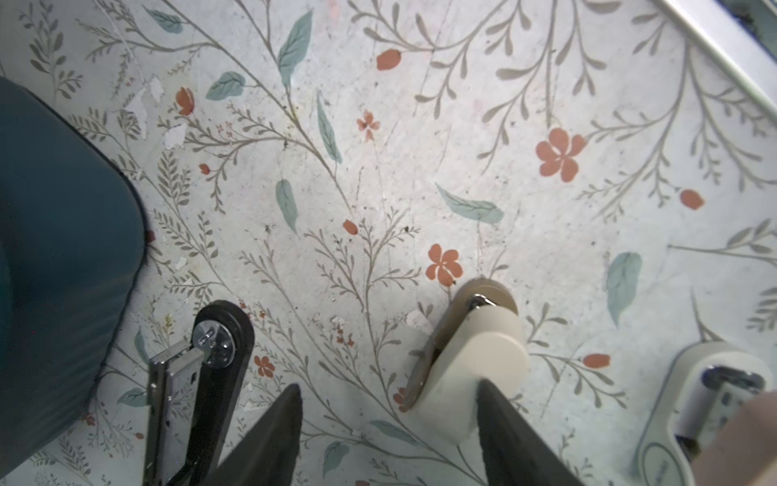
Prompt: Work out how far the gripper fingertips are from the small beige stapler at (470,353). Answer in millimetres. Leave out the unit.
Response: 33

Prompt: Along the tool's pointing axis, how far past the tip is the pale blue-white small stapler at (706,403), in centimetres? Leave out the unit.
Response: 0.5

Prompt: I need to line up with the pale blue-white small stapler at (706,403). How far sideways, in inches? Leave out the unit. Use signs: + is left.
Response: -4.9

